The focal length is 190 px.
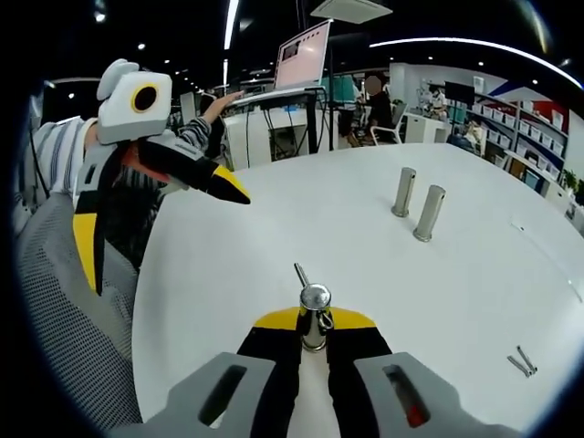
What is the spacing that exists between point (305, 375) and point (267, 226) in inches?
6.82

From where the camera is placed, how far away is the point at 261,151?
1.773 m

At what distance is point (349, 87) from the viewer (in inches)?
54.95

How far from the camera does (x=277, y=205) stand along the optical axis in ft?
0.905

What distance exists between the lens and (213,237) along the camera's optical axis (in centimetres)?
22.3

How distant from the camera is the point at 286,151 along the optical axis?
2.372 meters

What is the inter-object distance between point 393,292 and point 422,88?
6.057 metres

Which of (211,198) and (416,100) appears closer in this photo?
(211,198)

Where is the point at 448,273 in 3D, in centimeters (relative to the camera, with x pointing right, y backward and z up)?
(15.0, -15.5, -5.2)

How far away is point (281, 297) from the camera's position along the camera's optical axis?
156 mm

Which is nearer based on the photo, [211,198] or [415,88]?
[211,198]

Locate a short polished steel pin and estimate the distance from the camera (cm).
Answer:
[316,310], 7.9 cm

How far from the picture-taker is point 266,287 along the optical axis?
0.537ft

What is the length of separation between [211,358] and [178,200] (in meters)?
0.312

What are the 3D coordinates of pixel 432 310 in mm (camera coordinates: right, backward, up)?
(110, -127, -75)

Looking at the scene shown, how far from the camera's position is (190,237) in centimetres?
22.5

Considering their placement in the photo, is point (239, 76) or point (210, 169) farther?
point (239, 76)

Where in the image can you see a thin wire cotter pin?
(299, 272)

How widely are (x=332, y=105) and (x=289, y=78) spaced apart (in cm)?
117.8
